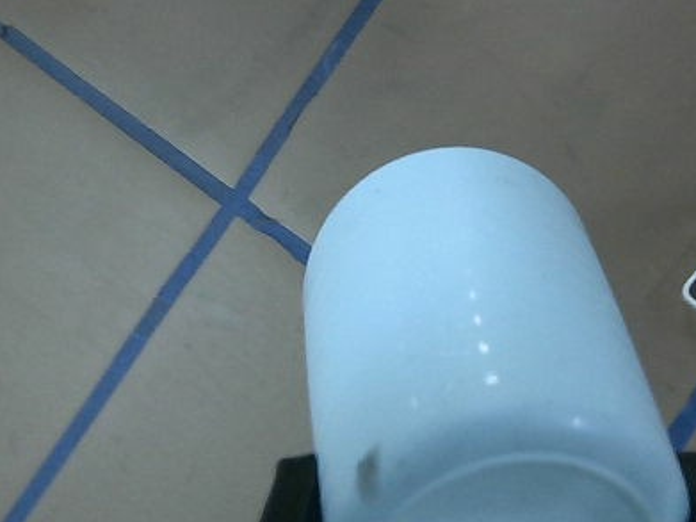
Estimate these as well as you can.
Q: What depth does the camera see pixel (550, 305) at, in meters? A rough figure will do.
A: Close to 0.14 meters.
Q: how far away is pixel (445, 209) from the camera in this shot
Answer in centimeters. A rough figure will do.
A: Roughly 16 centimeters from the viewpoint.
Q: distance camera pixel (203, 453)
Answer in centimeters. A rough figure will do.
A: Pixel (203, 453) sits about 42 centimeters away.
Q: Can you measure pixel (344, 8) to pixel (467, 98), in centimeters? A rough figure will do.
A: ~8 centimeters
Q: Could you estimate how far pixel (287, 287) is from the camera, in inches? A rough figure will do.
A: Pixel (287, 287) sits about 17 inches away.
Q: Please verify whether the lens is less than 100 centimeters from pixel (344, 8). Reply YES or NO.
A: YES
